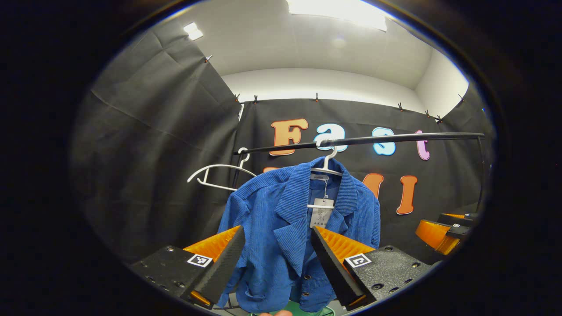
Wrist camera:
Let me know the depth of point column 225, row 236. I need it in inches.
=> 4.5 in
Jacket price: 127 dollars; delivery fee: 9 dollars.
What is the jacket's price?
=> 127 dollars
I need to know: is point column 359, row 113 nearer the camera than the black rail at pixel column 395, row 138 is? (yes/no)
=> no
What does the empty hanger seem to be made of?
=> White plastic
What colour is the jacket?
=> The jacket is blue.
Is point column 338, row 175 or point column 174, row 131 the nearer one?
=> point column 338, row 175
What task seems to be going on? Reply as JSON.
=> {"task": "handling a jacket on a hanging rail"}
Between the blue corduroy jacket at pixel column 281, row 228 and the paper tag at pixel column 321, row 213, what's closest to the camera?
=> the blue corduroy jacket
